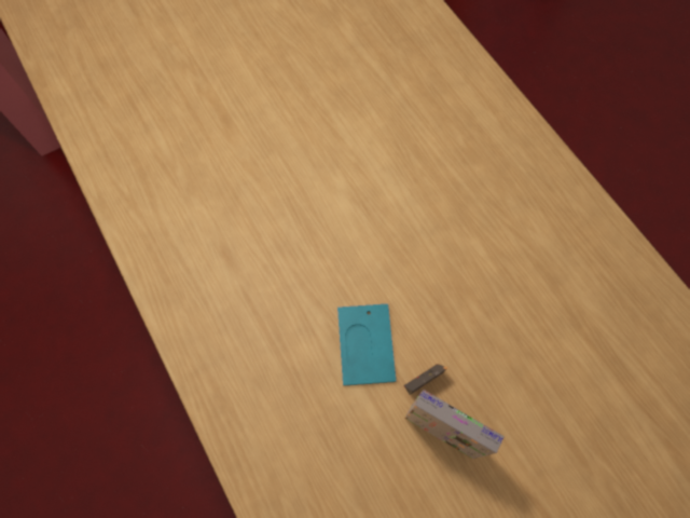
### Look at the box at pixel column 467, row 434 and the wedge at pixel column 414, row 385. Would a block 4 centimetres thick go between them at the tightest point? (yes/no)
no

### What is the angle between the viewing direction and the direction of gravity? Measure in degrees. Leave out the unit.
22

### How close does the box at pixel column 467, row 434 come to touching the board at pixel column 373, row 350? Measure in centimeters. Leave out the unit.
5

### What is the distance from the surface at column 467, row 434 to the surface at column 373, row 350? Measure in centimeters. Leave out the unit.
27

